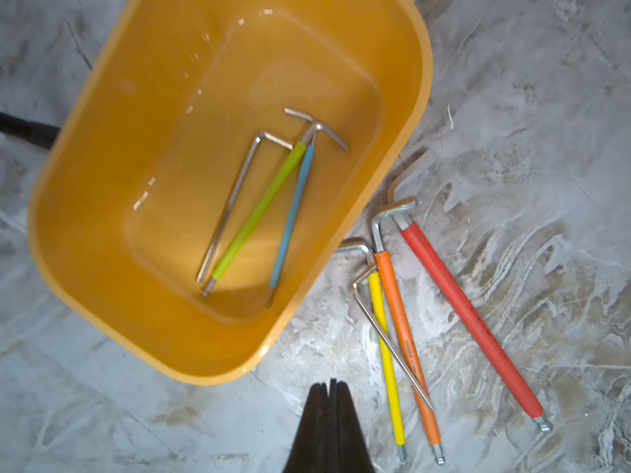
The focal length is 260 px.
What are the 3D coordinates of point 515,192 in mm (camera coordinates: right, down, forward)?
(157, -32, 199)

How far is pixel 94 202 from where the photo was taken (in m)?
0.196

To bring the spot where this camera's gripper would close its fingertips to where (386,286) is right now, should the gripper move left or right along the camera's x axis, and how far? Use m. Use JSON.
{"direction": "right", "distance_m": 0.051}

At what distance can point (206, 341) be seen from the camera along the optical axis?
0.196 m

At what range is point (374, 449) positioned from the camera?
0.739 ft

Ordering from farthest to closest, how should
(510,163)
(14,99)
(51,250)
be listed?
(14,99) > (510,163) > (51,250)

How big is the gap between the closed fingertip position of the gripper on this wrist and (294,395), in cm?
15.6

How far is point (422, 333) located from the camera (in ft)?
0.702

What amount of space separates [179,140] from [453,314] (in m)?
0.256

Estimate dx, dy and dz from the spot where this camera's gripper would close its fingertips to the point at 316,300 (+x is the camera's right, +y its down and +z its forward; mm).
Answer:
(-4, -3, 127)

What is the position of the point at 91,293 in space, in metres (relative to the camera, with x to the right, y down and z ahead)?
(-0.143, 0.034, 0.177)

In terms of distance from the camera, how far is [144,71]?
7.01 inches

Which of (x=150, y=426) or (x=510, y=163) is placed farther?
(x=150, y=426)

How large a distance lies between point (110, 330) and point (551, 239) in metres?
0.316

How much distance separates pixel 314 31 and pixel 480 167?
157 millimetres

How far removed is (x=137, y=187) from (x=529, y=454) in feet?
1.269

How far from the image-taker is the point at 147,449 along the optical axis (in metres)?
0.246

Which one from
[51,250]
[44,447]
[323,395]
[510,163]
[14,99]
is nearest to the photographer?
[323,395]

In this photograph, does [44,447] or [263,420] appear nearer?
[263,420]

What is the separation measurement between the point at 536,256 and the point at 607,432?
0.515 feet

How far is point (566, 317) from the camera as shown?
0.664 feet

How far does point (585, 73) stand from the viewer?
189 mm

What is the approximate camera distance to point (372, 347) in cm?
21.9

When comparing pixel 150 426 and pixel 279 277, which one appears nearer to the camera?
pixel 279 277

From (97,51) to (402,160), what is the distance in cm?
25.1

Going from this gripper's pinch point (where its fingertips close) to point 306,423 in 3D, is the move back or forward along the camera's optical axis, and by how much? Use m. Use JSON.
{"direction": "back", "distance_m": 0.022}

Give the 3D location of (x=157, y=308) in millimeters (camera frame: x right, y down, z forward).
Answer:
(-115, 50, 201)
